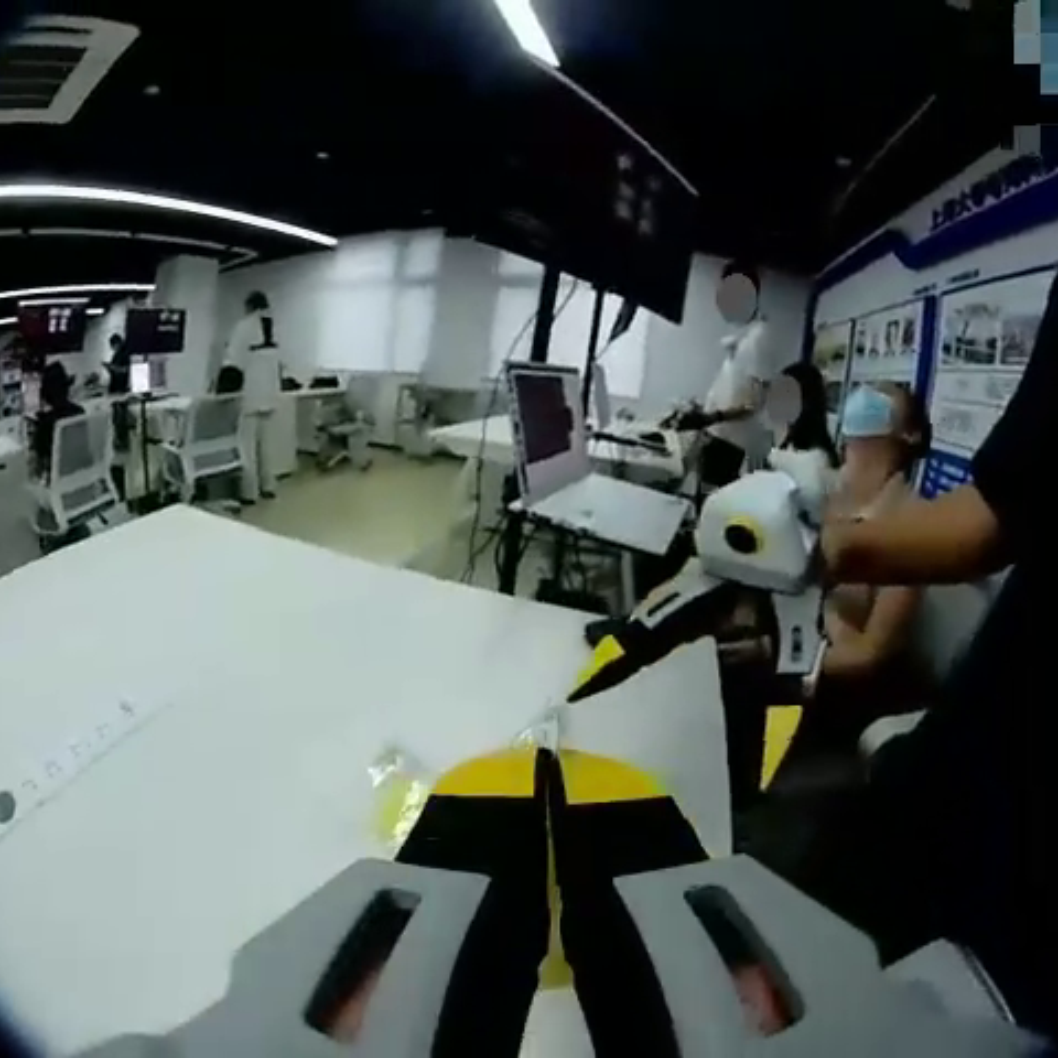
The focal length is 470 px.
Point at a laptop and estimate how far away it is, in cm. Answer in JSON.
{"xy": [609, 508], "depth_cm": 86.1}
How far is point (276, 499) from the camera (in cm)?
329.6
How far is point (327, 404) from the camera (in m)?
4.466
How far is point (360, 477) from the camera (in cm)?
415.5
